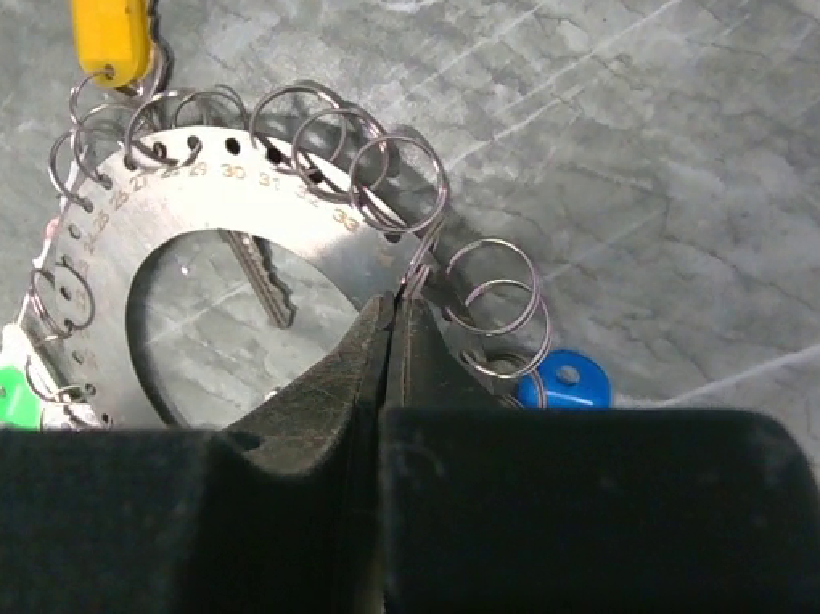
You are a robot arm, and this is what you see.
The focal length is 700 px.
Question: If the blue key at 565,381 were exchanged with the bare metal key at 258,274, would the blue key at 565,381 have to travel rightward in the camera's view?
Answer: no

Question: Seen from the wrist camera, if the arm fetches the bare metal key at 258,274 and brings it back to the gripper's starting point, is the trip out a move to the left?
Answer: yes

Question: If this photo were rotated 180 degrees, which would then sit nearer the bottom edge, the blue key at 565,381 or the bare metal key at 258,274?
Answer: the bare metal key

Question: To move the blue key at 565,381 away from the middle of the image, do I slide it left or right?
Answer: right

